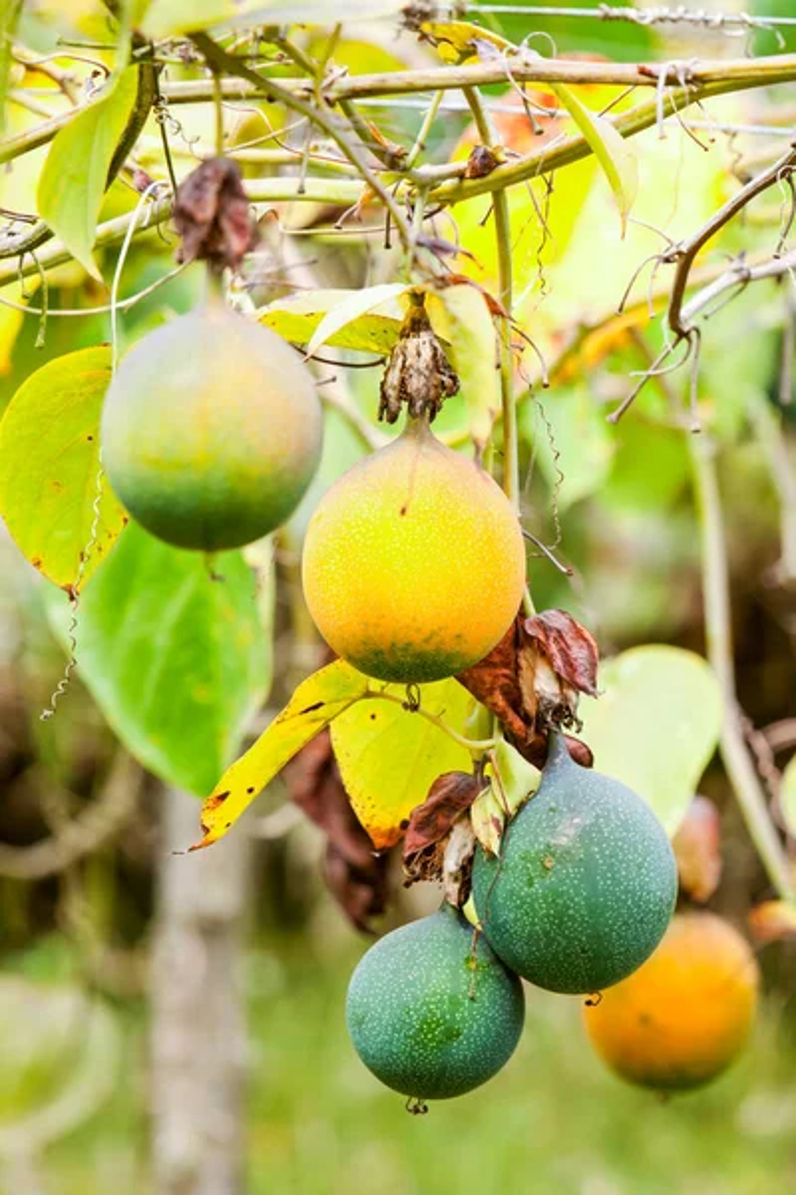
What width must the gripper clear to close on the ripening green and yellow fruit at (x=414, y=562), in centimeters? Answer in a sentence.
In reality, the ripening green and yellow fruit at (x=414, y=562) is 5.5 cm wide.
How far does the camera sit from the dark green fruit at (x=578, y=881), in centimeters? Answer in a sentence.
The dark green fruit at (x=578, y=881) lies at roughly 57.7 cm from the camera.
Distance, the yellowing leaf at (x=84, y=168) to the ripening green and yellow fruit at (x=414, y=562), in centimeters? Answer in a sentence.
The estimated distance from the ripening green and yellow fruit at (x=414, y=562) to the yellowing leaf at (x=84, y=168) is 13.4 cm.
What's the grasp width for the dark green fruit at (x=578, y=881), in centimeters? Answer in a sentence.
The real-world width of the dark green fruit at (x=578, y=881) is close to 5.5 cm.
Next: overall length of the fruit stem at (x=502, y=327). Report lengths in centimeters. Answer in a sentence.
A ruler laid along the fruit stem at (x=502, y=327) would read about 15.1 cm.
